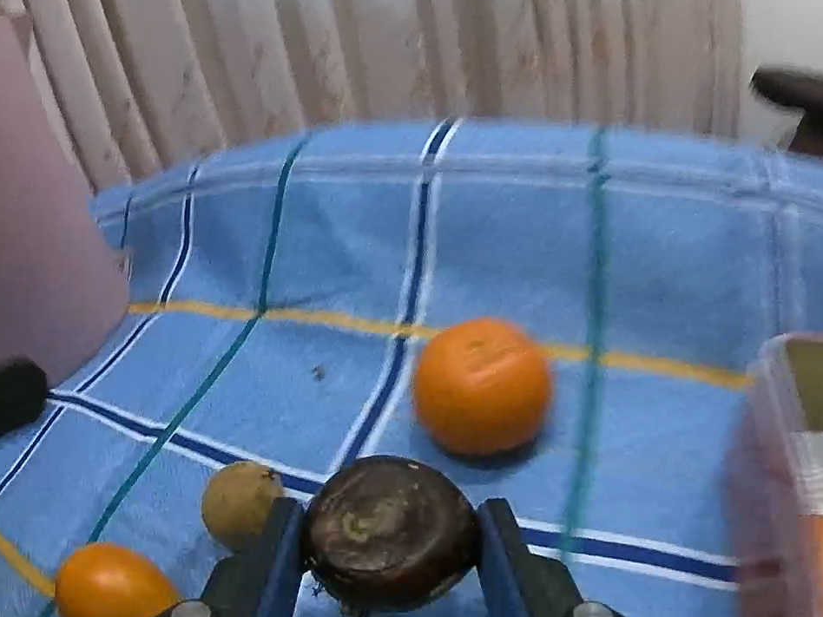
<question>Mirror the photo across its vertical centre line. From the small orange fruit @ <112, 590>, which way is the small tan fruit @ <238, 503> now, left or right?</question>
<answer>left</answer>
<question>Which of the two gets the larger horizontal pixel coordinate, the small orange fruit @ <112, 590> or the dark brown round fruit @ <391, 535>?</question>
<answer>the dark brown round fruit</answer>
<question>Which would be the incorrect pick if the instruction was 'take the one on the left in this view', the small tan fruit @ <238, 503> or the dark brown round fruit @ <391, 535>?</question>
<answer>the dark brown round fruit</answer>
